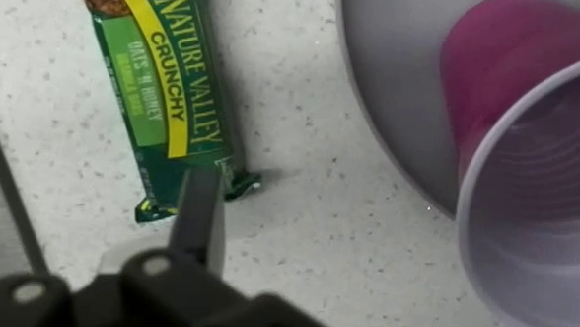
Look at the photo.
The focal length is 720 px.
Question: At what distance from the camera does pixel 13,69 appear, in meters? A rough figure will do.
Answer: 0.29m.

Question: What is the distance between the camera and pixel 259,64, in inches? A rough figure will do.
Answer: 12in.

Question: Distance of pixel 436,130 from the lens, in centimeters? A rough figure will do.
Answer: 31cm.

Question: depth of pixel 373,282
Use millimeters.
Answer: 342mm.

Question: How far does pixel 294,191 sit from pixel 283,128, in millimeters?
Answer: 31mm.

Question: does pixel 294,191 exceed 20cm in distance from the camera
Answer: Yep.

